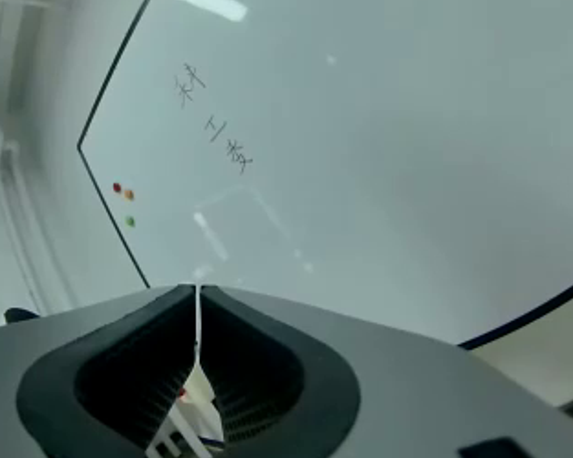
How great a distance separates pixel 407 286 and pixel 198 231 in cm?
40.5

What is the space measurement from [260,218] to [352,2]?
0.373 metres

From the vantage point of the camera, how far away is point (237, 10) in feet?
1.178

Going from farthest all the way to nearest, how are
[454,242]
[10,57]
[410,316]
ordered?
[10,57] → [410,316] → [454,242]

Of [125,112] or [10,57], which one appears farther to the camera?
[10,57]

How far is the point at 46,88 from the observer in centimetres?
135.2

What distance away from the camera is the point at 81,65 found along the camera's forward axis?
1.083 metres

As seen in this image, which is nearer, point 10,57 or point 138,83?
point 138,83

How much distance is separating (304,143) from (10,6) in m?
2.293

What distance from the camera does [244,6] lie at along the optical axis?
35.2cm

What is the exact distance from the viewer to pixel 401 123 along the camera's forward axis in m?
0.347

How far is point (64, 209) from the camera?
1.701 meters

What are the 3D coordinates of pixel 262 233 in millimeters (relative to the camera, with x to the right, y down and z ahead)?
(-42, 9, 511)

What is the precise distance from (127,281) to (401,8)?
1741mm

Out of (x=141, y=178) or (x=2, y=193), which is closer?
(x=141, y=178)

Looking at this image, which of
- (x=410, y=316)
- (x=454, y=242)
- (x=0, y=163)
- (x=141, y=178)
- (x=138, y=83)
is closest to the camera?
(x=454, y=242)

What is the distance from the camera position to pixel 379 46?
31.5cm

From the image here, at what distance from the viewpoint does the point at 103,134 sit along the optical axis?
636mm

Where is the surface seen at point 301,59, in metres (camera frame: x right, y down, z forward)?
(0.032, -0.243, 0.361)

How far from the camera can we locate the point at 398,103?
0.338 metres

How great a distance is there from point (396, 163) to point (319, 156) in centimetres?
11.0

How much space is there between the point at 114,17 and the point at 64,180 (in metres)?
1.266

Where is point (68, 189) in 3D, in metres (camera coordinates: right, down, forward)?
(-1.532, -0.200, 1.576)
